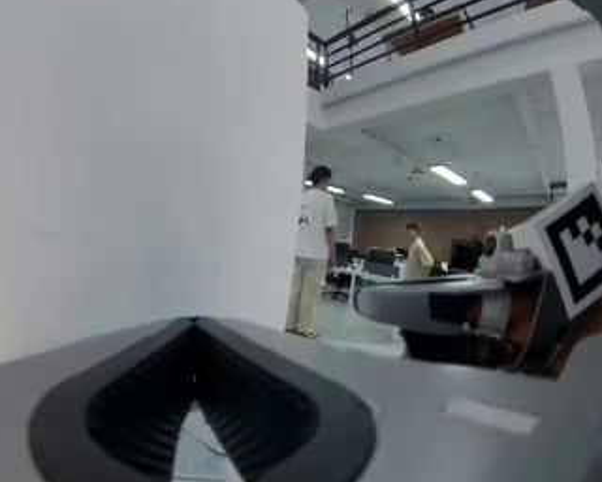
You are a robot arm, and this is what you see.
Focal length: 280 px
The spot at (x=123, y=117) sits 54.5 centimeters from the camera.
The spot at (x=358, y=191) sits 585.7 centimeters from the camera.
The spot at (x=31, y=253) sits 43.9 centimeters from the camera.
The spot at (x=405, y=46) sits 258.5 centimeters from the camera.
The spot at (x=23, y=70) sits 35.3 centimeters from the camera.
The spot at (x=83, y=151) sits 49.2 centimeters from the camera.
